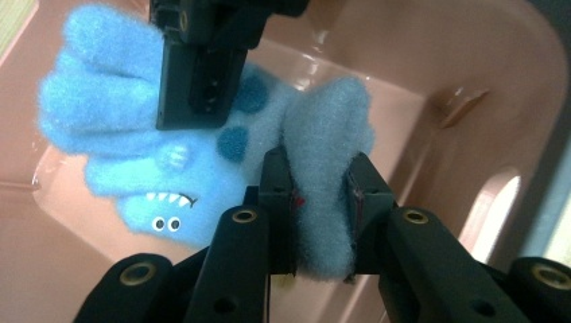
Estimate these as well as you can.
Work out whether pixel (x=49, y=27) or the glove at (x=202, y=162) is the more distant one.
Pixel (x=49, y=27) lies farther out.
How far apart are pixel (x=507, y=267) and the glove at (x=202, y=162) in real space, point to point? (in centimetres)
Somewhere around 9.3 cm.
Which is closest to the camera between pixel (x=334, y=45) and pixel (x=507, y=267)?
That would be pixel (x=507, y=267).
